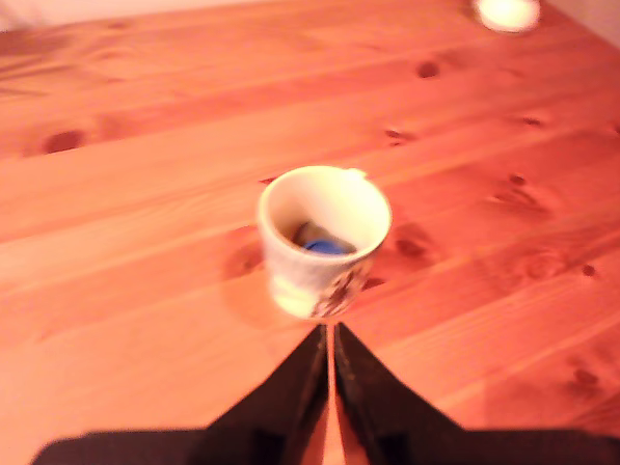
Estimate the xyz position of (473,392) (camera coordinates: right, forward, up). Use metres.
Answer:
(0.108, 0.312, -0.107)

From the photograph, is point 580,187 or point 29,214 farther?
point 580,187

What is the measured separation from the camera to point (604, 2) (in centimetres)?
75.0

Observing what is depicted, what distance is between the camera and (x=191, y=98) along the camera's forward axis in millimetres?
492

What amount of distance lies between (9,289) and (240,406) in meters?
0.32

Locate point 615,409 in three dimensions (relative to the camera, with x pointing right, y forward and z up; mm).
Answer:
(205, 314, -119)

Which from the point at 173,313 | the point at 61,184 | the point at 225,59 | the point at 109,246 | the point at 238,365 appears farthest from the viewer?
the point at 225,59

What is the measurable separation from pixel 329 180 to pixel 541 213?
0.22 m

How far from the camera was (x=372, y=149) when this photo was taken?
0.47 metres

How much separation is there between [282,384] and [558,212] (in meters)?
0.41

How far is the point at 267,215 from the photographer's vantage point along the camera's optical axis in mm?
295

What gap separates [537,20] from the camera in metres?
0.69

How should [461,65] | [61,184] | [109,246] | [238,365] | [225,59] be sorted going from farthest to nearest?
[461,65] > [225,59] > [61,184] > [109,246] > [238,365]

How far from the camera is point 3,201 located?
380mm

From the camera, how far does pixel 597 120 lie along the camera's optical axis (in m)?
0.54

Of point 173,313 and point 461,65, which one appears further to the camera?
point 461,65

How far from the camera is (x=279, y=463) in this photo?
0.06 metres

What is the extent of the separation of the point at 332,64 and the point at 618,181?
33.0cm

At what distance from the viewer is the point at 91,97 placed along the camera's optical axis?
0.48 metres

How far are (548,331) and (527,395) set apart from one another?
59 mm

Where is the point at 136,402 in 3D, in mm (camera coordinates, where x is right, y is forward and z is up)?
(-106, 288, -104)

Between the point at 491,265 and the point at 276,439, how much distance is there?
35.7 cm

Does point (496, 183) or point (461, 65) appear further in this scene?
point (461, 65)
